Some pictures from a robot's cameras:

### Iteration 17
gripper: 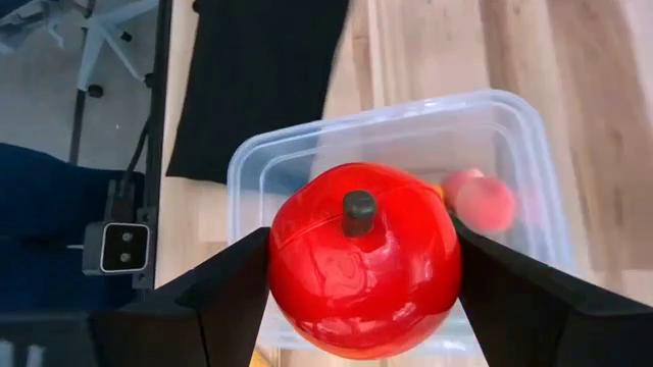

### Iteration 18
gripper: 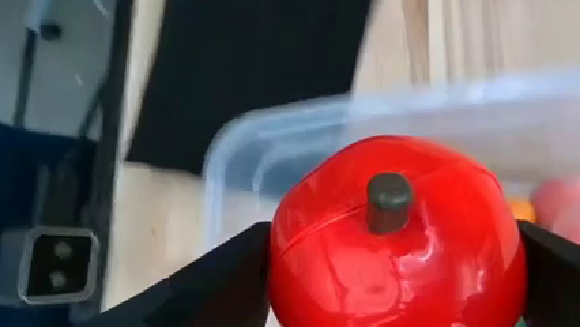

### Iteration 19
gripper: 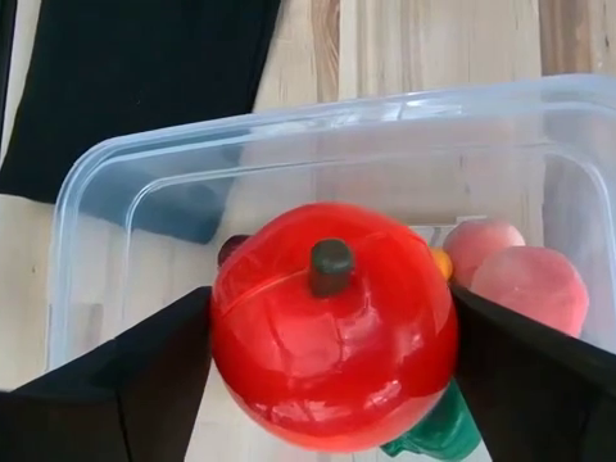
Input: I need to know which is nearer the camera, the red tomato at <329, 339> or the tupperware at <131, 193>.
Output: red tomato
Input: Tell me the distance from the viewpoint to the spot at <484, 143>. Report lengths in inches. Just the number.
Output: 4.5
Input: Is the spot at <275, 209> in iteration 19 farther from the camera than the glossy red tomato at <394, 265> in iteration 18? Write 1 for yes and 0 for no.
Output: 1
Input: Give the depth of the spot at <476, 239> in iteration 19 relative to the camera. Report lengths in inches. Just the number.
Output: 5.9
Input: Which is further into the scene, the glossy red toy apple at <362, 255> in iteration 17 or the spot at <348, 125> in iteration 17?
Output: spot at <348, 125> in iteration 17
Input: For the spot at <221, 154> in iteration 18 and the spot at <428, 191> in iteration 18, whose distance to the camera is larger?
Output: spot at <221, 154> in iteration 18
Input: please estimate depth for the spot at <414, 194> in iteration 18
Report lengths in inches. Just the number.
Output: 3.2
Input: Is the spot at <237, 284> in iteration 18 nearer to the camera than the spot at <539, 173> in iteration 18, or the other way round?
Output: spot at <237, 284> in iteration 18
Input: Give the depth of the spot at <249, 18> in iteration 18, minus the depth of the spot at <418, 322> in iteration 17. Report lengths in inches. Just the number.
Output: 8.3
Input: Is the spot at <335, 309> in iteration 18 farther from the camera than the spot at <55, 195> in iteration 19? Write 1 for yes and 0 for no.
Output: 0
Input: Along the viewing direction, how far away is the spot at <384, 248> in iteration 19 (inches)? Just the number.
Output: 3.4
